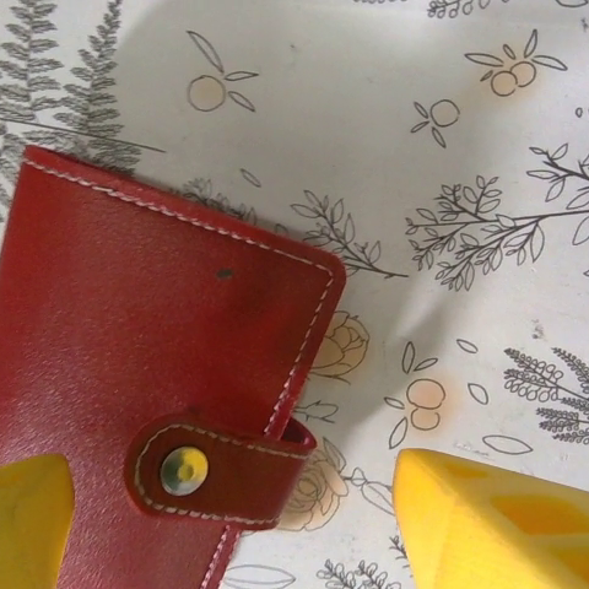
gripper to the card holder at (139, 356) move?? left right up down fwd back
Use millimeters. Number only. Use signs: + is right and up and forward. (-20, +17, +16)
